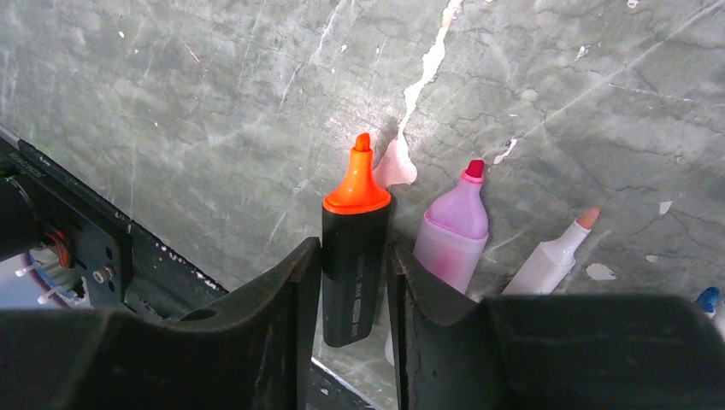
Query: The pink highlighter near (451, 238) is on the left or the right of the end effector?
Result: Right
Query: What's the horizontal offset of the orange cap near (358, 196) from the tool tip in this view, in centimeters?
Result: Right: 0.2 cm
